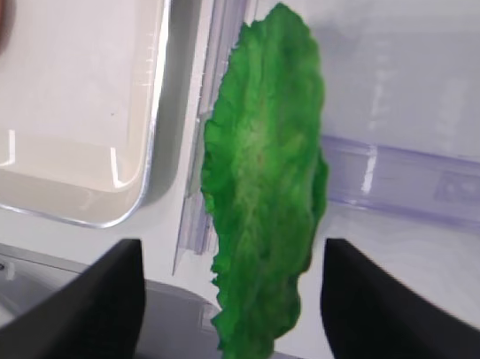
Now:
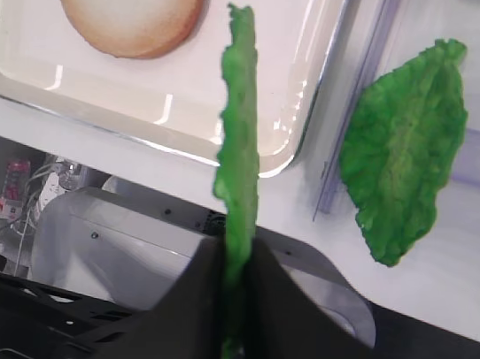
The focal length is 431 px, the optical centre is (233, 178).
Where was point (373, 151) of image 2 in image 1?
[224, 185]
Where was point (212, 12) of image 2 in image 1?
[19, 17]
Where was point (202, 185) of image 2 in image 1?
[51, 230]
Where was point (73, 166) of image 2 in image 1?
out of view
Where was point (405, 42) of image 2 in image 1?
hidden
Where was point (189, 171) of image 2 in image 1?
[32, 216]
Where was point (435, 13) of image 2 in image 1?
out of view
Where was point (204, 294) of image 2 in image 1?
on the gripper
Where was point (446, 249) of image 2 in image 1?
hidden
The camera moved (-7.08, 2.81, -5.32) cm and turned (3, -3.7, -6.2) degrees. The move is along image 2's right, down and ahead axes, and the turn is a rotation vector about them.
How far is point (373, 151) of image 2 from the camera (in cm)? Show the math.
Match in image 1: (224, 185)
Lens distortion: small
Without the rotation = (224, 185) rotated by (-3, 3.7, 6.2) degrees = (250, 208)
Disparity in x = 250 - 373 = -123 px
Pixels from centre = 250 - 233 = 17 px
Depth = (focal length * move right - pixels from centre * move ahead) / disparity = (431 * (-7.08) - 17 * (-5.32)) / (-123) = (-3051.48 - (-90.44)) / (-123) = -2961.04 / (-123) = 24.1 cm
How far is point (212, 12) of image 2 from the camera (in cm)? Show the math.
Match in image 1: (19, 17)
Lens distortion: small
Without the rotation = (19, 17) rotated by (-3, 3.7, 6.2) degrees = (73, 27)
Disparity in x = 73 - 212 = -139 px
Pixels from centre = 73 - 233 = -160 px
Depth = (focal length * move right - pixels from centre * move ahead) / disparity = (431 * (-7.08) - (-160) * (-5.32)) / (-139) = (-3051.48 - 851.2) / (-139) = -3902.68 / (-139) = 28.1 cm
